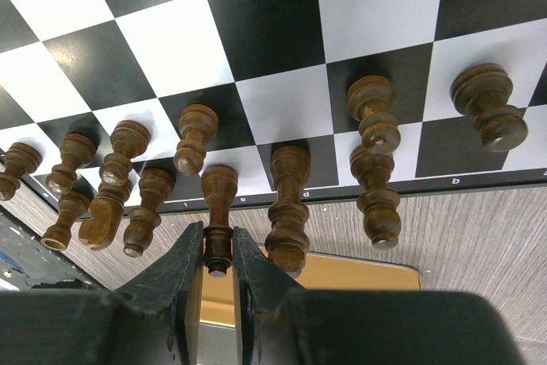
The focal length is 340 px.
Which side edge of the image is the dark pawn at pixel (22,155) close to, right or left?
left
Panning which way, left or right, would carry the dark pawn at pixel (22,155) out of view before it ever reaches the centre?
right
